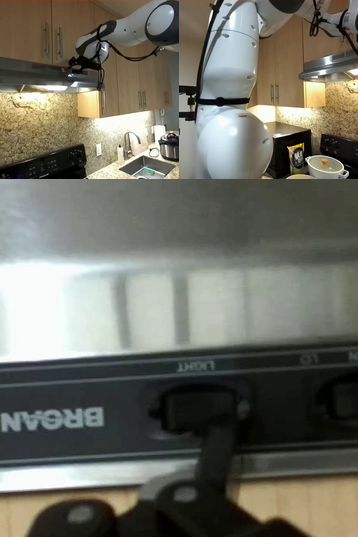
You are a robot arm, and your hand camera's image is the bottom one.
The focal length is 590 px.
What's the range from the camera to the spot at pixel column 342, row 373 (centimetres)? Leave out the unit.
15.8

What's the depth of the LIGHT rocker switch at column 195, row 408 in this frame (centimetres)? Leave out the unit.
16.5

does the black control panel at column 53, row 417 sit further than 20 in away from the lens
nope

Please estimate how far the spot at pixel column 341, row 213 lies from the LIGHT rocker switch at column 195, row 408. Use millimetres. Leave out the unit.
65

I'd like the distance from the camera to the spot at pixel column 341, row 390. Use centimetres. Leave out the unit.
15.6

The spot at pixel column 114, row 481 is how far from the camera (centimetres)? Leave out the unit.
17.1

